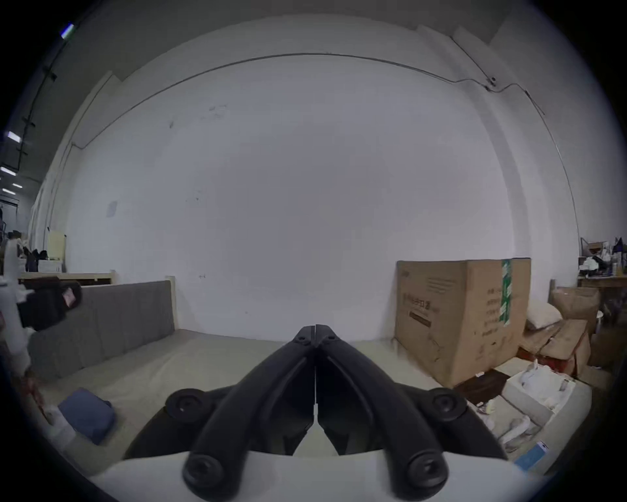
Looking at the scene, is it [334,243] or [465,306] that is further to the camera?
[334,243]

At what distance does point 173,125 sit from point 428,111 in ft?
7.91

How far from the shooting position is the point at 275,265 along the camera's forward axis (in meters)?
1.11

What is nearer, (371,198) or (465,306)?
(465,306)

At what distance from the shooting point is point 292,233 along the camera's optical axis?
112.1 centimetres

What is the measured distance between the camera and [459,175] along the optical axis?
111.3 centimetres

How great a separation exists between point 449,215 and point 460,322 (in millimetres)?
940

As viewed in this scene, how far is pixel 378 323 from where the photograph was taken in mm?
1084

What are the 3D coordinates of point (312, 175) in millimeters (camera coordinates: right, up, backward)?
(-5, 489, -1141)

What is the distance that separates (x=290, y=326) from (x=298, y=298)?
19.1cm

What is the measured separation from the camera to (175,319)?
3.431 ft

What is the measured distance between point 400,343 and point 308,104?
1.82 m

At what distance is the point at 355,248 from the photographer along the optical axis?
3.656ft

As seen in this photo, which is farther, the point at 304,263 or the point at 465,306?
the point at 304,263

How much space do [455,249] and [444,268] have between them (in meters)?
0.71

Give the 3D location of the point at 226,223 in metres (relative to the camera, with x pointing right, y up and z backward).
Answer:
(-0.574, 0.182, -1.126)

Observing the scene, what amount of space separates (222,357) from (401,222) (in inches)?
51.73

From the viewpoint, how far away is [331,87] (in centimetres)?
118.5

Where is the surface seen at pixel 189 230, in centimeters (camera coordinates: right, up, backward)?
(-88.1, 14.8, -112.2)

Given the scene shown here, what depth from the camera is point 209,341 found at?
0.95 m

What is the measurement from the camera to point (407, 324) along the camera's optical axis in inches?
35.55
